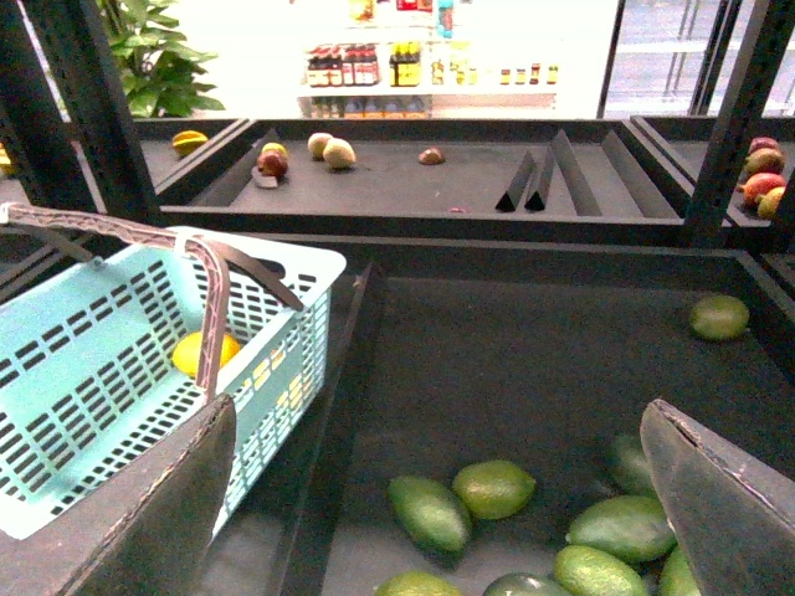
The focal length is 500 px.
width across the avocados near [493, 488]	6.9 cm.
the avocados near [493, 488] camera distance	50.6 cm.
